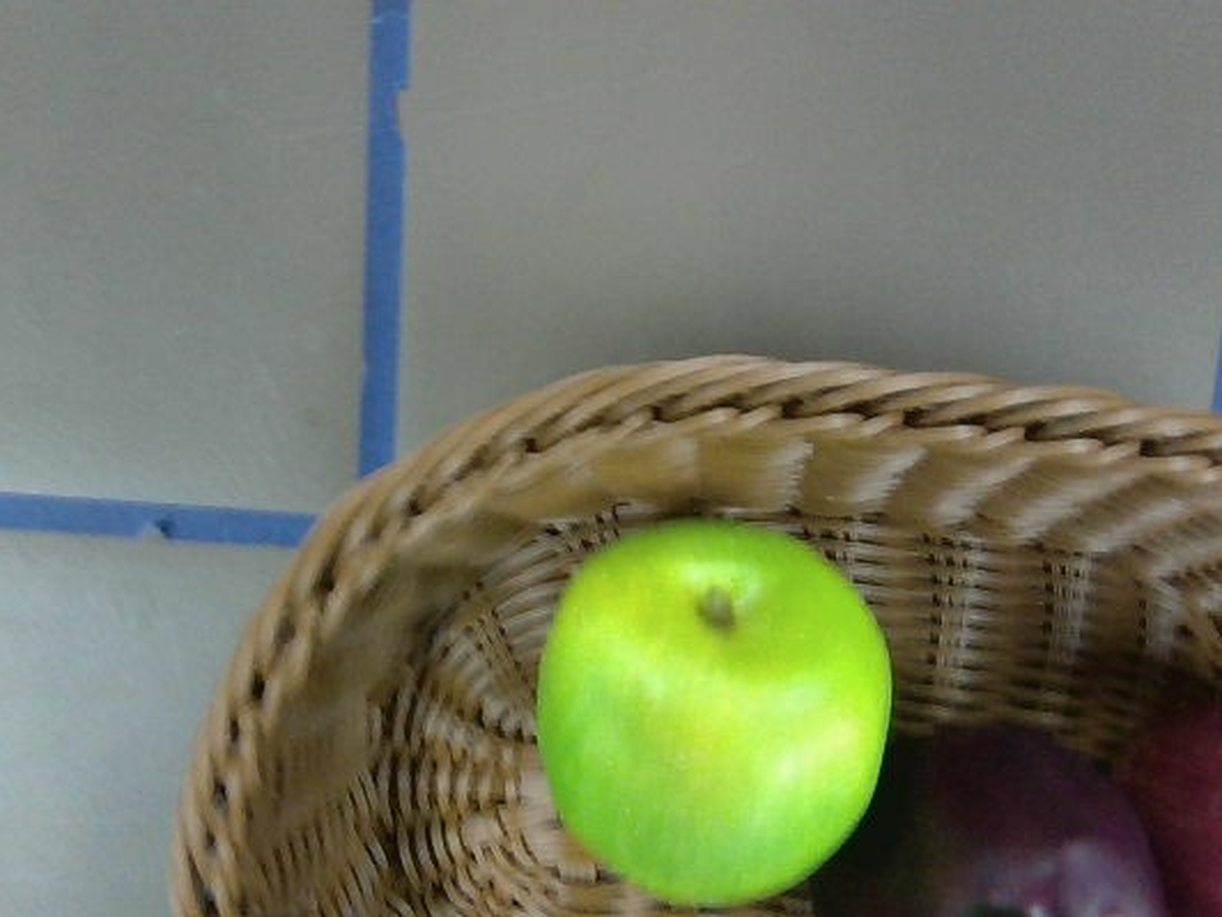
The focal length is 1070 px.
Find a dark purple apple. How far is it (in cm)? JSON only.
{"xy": [984, 814], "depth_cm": 24.3}
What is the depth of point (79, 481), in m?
0.29
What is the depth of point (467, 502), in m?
0.22
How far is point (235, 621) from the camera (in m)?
0.30
